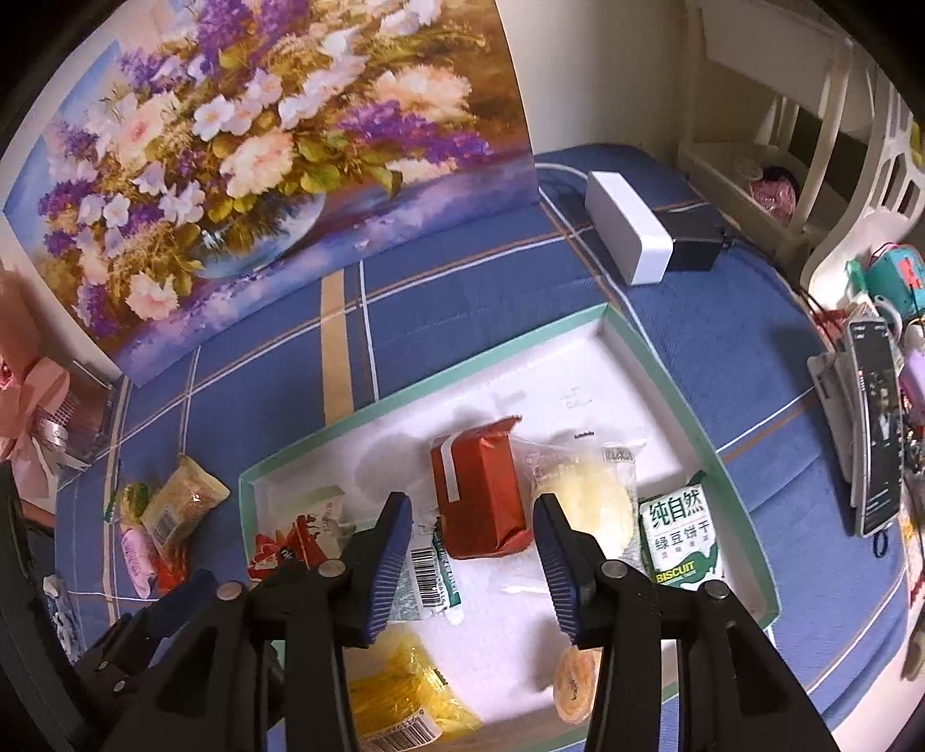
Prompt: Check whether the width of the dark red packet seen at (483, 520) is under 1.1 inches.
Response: no

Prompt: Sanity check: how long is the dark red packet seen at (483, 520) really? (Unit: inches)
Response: 2.8

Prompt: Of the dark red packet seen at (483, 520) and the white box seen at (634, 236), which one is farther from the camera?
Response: white box

